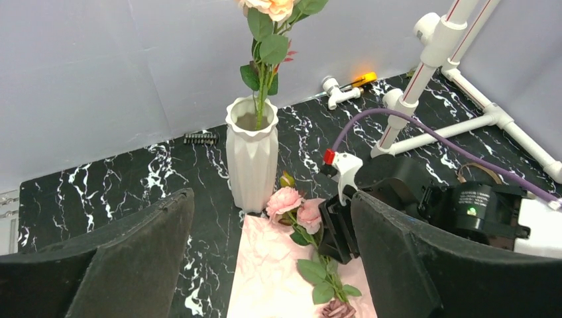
Is it correct to say that the pink rose at 309,218 sits farther from the camera than the bouquet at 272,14? yes
Leaving out the nearer of the bouquet and the pink rose at 309,218 to the camera, is the pink rose at 309,218 the one left? yes
